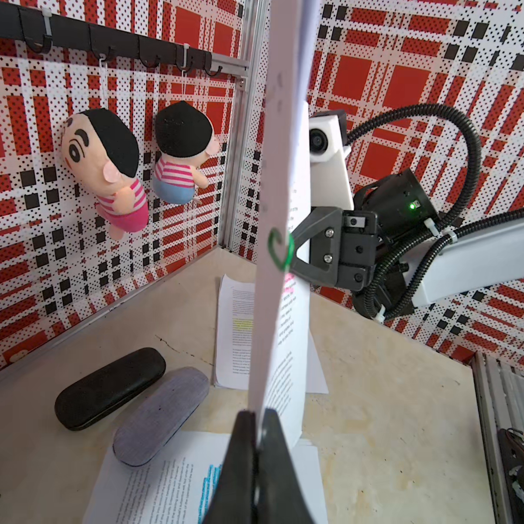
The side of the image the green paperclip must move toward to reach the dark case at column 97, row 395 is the left.
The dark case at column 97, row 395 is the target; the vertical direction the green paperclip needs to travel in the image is down.
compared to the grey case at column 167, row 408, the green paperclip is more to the right in this shot.
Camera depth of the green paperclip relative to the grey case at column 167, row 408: closer.
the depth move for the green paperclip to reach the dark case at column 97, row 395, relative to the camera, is farther
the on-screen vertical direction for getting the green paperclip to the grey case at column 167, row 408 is down
